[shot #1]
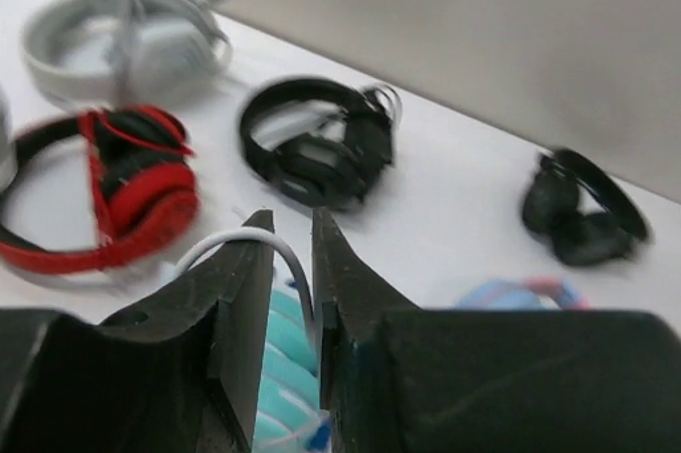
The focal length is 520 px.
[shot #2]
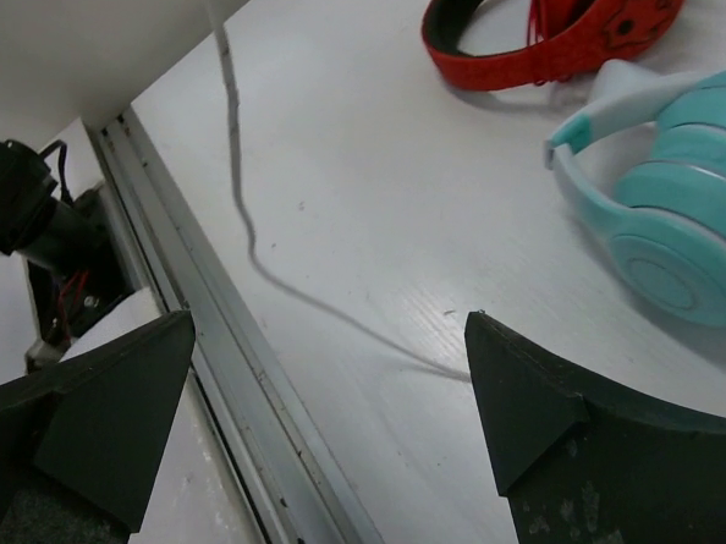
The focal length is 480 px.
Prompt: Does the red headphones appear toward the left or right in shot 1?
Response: left

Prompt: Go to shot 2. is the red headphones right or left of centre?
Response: right

